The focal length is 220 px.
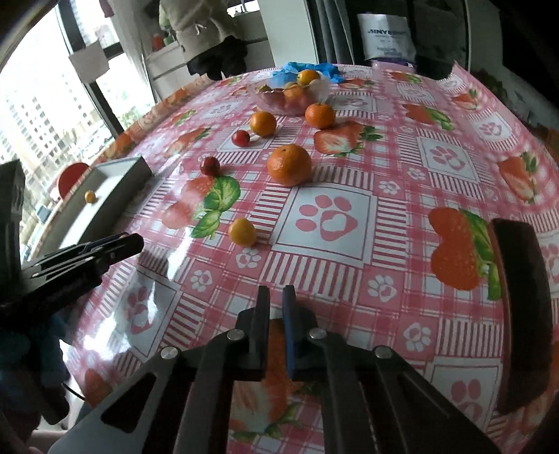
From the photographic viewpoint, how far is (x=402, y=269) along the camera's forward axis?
127 mm

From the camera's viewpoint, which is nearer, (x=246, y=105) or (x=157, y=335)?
(x=157, y=335)

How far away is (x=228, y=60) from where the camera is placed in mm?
951

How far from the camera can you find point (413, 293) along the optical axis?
4.58 inches

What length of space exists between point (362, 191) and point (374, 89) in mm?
309

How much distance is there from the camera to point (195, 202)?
0.213 meters

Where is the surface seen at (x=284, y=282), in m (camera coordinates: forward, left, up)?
(0.143, -0.007, -0.029)

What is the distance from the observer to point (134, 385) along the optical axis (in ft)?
0.146

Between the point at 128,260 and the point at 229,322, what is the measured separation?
0.143 m

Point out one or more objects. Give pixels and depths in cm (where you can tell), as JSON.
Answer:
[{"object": "person", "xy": [206, 31]}, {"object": "large mandarin", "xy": [289, 165], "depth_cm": 17.0}, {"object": "small yellow kumquat", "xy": [241, 231], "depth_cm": 15.6}]

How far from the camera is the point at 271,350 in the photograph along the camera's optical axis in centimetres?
11.8

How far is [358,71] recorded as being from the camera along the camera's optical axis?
0.390 metres

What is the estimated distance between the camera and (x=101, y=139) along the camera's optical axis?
1371 mm

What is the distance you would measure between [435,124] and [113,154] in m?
0.643

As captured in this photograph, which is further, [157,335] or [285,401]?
[157,335]

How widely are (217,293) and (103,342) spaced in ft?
0.453

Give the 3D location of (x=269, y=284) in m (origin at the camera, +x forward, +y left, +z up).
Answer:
(0.144, 0.003, -0.031)

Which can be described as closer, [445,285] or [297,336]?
[297,336]
